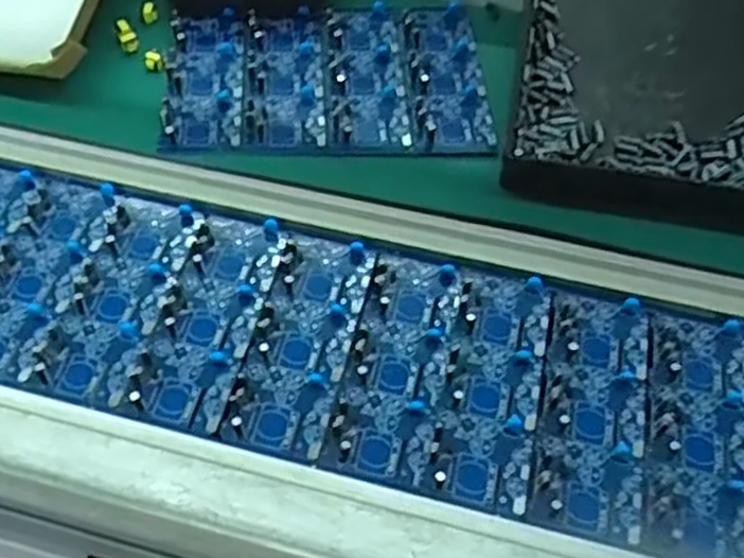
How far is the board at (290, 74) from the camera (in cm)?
52.1
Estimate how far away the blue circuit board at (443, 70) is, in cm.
52.5
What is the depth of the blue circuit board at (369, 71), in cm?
52.2
